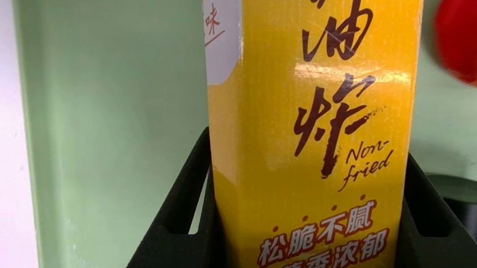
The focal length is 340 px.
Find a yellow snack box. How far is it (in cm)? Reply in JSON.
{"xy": [311, 19], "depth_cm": 6.8}
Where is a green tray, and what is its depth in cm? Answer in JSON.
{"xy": [115, 92], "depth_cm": 16.6}
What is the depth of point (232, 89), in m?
0.071
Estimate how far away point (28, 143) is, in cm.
18.3
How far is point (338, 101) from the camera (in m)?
0.074
